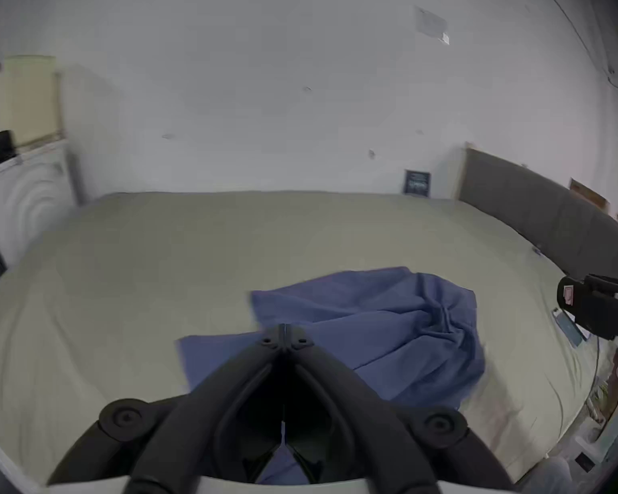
Question: Depth reading at the surface at column 346, row 226 in cm?
Answer: 71.2 centimetres.

Question: Is the camera more than 22 centimetres away from the surface at column 393, row 264?
Answer: Yes.

Question: Is it the case that the surface at column 173, row 103 lies farther from the camera than the surface at column 386, row 302?
Answer: Yes.

Question: Camera distance of the surface at column 181, row 223 in cm?
Answer: 63.9 centimetres.

